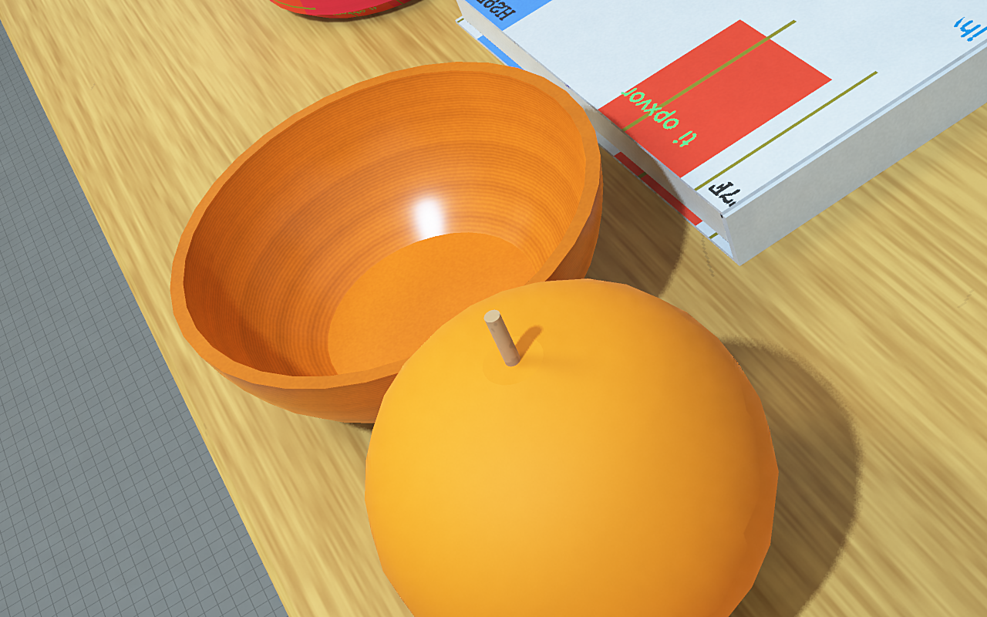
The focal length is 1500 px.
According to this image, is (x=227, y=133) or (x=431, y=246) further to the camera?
(x=227, y=133)

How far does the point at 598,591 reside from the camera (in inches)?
8.59

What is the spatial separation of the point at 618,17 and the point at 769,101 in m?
0.055

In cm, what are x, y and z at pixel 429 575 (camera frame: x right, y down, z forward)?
(-1.0, 4.0, 22.7)

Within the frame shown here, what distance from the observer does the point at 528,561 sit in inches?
8.58

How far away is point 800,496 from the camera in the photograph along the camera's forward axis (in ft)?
0.890

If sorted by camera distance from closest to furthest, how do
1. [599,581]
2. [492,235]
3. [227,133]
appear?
[599,581]
[492,235]
[227,133]

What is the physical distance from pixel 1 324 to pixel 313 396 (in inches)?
69.49

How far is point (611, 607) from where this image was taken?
220 millimetres

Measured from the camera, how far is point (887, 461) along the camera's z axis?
270mm

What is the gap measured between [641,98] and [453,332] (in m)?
0.117

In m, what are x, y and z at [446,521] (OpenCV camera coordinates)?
(-0.007, 0.032, 0.223)

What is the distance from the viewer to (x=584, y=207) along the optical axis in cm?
28.9

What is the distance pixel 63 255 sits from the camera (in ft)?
6.565

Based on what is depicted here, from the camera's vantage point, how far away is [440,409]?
0.751 ft

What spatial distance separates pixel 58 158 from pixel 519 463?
2064mm

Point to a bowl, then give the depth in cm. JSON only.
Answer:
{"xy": [383, 229], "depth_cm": 34.8}

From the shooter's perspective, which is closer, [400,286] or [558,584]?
[558,584]
